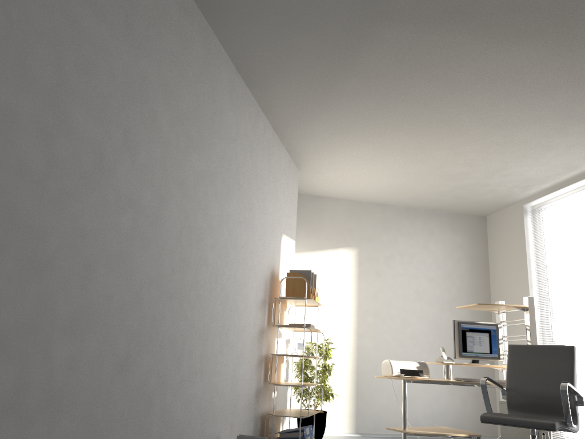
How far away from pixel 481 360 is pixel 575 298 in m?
1.64

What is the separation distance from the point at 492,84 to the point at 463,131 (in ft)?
2.74

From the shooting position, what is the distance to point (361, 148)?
526cm

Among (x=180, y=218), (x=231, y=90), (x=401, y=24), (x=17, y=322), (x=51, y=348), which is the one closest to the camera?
(x=17, y=322)

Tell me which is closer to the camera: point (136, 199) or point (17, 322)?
point (17, 322)

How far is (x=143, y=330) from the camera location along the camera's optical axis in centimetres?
256

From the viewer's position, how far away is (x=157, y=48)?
2753 millimetres

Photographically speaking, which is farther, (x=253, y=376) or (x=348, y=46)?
(x=253, y=376)

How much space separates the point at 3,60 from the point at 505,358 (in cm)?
521

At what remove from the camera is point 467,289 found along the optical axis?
698cm

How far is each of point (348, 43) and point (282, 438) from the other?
327 cm

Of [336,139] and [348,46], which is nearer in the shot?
[348,46]

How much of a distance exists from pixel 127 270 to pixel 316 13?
6.62 feet

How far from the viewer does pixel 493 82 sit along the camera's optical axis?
394 centimetres

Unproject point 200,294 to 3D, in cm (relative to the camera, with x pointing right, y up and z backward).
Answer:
(-59, -48, -324)

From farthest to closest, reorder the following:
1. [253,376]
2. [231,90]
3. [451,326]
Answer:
[451,326] → [253,376] → [231,90]

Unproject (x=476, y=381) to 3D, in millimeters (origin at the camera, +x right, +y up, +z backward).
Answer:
(1608, -1418, -4435)

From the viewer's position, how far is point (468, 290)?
275 inches

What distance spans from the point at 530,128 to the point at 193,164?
321 cm

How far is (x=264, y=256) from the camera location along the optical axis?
4594 mm

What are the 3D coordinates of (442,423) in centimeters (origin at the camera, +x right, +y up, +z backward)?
(190, -259, -642)

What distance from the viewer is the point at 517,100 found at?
165 inches

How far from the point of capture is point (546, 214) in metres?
6.25
